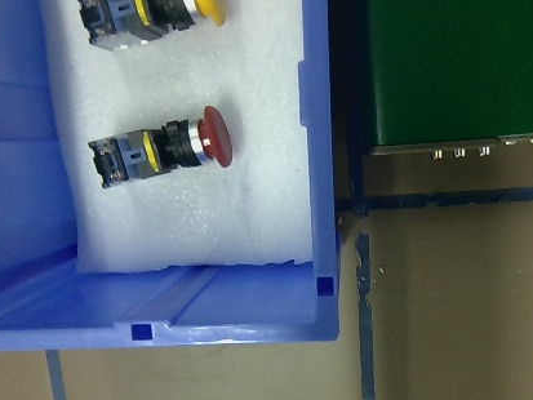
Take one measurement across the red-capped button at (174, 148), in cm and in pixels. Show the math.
Real span ≈ 8.2 cm
Edges: (97, 172), (228, 133)
Span in pixels = √((228 − 97)² + (172 − 133)²) = 137 px
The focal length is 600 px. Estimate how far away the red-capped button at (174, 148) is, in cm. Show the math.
Distance from the camera = focal length × real span ÷ span in pixels = 600 × 8.2 ÷ 137 = 35.9 cm
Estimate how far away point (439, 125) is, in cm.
34.7
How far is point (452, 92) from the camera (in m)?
0.343
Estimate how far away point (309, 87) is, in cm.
28.2
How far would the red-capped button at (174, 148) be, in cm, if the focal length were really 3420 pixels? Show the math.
Distance from the camera = focal length × real span ÷ span in pixels = 3420 × 8.2 ÷ 137 = 204.7 cm
